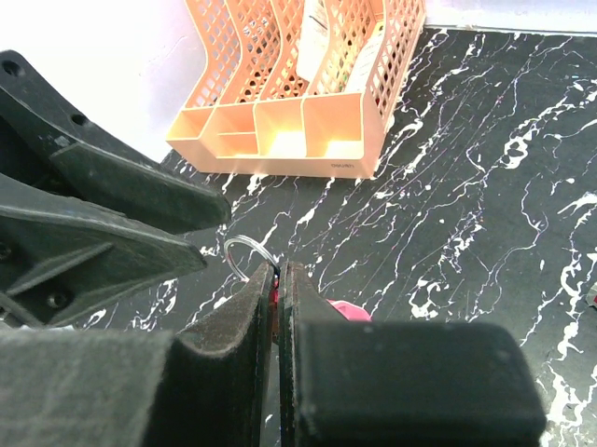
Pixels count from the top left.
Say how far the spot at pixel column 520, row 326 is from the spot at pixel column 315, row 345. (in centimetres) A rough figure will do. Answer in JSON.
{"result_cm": 35}
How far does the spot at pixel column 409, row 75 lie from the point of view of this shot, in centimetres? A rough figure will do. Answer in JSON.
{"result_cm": 53}
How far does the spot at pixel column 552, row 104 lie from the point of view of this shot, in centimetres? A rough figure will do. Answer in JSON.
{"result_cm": 41}
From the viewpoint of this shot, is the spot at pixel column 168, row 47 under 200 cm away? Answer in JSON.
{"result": true}
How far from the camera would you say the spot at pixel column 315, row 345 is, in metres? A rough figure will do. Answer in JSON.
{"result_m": 0.04}
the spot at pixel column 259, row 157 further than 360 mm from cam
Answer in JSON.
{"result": true}
